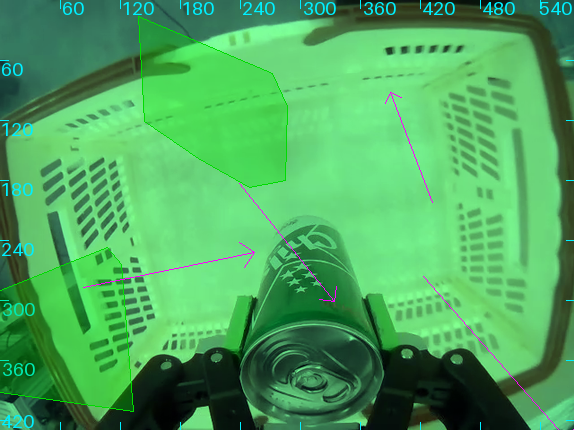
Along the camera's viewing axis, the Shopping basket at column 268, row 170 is 0.350 m out.
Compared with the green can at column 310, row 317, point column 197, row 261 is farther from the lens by 0.270 m.
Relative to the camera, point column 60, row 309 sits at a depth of 0.201 m.
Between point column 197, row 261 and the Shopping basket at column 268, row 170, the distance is 0.134 m.
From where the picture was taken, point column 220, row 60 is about 0.163 m away.
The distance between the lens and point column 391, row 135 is 0.337 m.
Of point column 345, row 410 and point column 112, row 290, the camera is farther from point column 112, row 290.
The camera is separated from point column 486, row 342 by 0.226 m.
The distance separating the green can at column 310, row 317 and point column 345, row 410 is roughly 0.044 m.
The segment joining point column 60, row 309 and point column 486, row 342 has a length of 0.346 m.
